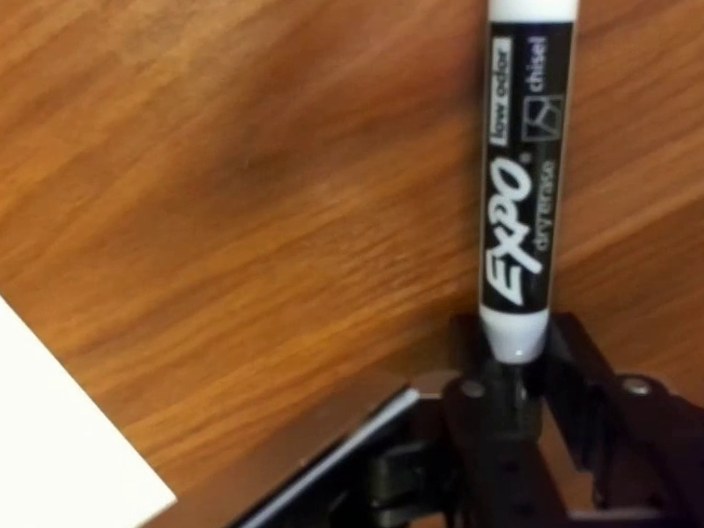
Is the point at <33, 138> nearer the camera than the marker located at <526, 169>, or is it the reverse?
marker located at <526, 169>

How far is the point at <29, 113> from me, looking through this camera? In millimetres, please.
172

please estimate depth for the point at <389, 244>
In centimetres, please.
17.5

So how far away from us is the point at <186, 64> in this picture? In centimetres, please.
16.4

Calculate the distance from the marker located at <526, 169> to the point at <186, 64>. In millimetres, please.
83

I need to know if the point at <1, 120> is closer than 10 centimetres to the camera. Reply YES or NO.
NO.

